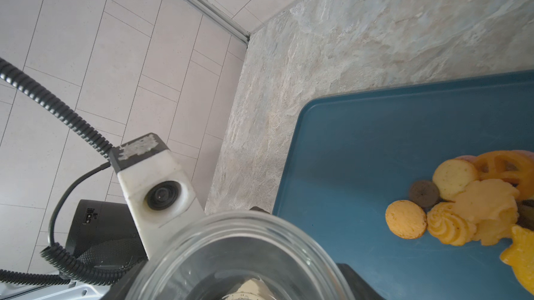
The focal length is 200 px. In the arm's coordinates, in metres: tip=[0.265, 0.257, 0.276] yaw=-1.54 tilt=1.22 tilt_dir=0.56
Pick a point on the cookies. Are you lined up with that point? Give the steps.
Cookies: pixel (475, 207)
Where the gripper would land if lowered straight down: (427, 274)
Error right in the image ≈ 0.063 m
Error up in the image ≈ 0.052 m
Image right, in the arm's axes = (cos(yaw), sin(yaw)) = (cos(-1.54), sin(-1.54)) = (0.031, -1.000)
Image up, in the arm's axes = (-sin(yaw), cos(yaw)) = (1.000, 0.031)
Move = error right × image right + error up × image up = 0.063 × (0.031, -1.000) + 0.052 × (1.000, 0.031) = (0.054, -0.061) m
New position = tip + move = (0.265, 0.257) + (0.054, -0.061) = (0.319, 0.196) m
Length of the move = √(0.054² + (-0.061)²) = 0.081 m
Lined up (within 0.02 m)? 0.081 ≥ 0.02, so no
